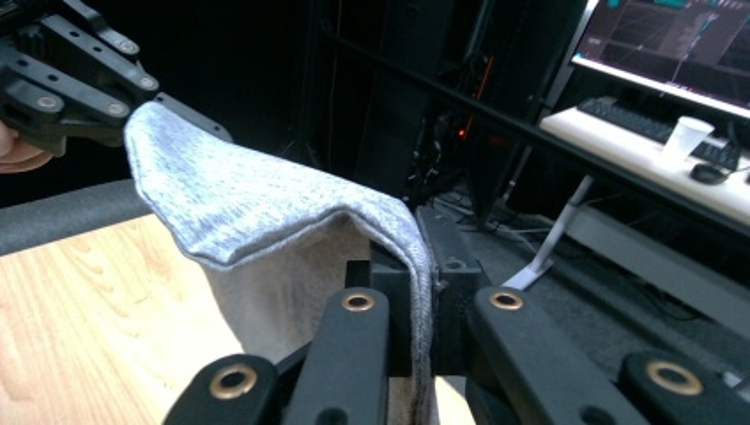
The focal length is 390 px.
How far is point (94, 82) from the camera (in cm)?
18.5
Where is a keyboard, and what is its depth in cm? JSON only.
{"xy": [637, 115], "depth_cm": 117.1}
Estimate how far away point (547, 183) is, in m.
1.863
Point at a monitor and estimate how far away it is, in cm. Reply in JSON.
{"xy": [673, 43], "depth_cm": 109.7}
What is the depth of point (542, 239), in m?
1.888
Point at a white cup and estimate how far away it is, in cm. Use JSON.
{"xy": [685, 135], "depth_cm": 96.0}
